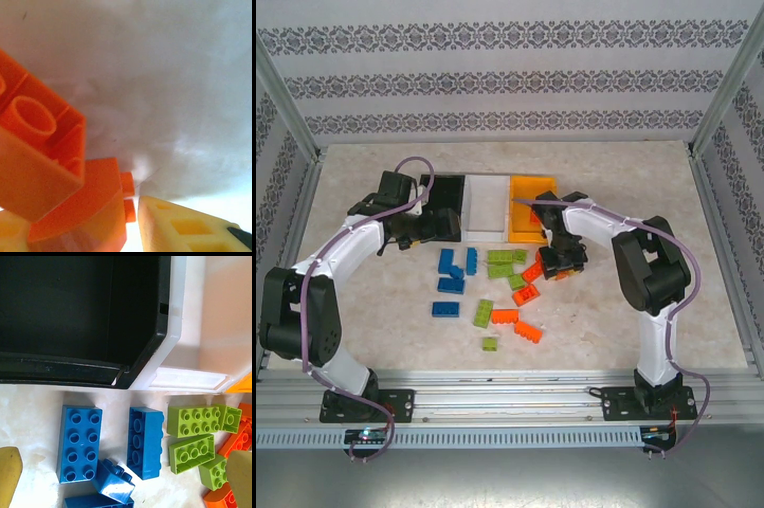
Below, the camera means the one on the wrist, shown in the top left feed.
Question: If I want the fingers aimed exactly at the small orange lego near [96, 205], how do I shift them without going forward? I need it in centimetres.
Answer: left: 0.1 centimetres, up: 2.4 centimetres

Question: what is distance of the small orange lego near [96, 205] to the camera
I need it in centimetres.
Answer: 6.2 centimetres

